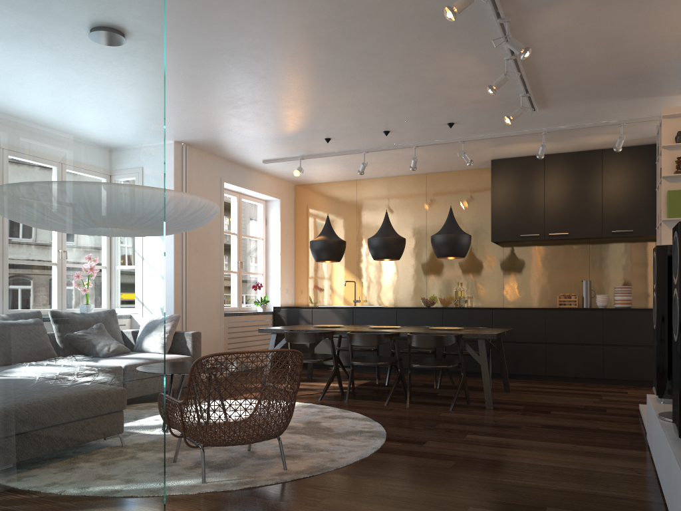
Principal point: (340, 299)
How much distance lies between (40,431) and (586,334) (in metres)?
5.99

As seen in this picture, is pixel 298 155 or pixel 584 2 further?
pixel 298 155

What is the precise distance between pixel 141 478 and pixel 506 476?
77.4 inches

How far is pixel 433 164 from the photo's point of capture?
7816 millimetres

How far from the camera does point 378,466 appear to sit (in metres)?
3.47

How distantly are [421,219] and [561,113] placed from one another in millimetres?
2975

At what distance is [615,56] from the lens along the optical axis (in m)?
4.36

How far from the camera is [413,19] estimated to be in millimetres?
3785

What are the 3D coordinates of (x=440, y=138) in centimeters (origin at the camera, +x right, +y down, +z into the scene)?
(112, -180, 656)

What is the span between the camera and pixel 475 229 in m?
8.10

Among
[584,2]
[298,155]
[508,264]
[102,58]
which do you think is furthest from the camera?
[508,264]

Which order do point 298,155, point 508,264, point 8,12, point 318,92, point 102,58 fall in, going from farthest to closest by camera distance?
point 508,264 > point 298,155 > point 318,92 > point 8,12 > point 102,58

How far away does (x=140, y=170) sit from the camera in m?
2.38

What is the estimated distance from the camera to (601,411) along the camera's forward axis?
5.19 metres

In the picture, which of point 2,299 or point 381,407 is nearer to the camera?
point 2,299

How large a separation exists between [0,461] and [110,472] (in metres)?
0.68

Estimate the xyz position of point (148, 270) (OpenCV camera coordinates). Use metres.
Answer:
(-0.77, -0.12, 2.36)

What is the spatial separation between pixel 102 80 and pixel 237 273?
580 centimetres

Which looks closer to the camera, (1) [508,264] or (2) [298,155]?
(2) [298,155]

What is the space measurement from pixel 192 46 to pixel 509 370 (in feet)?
16.8

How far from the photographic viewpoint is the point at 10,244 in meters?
2.70

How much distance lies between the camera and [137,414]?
239 centimetres

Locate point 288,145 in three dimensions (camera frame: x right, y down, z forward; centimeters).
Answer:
(-61, -180, 687)
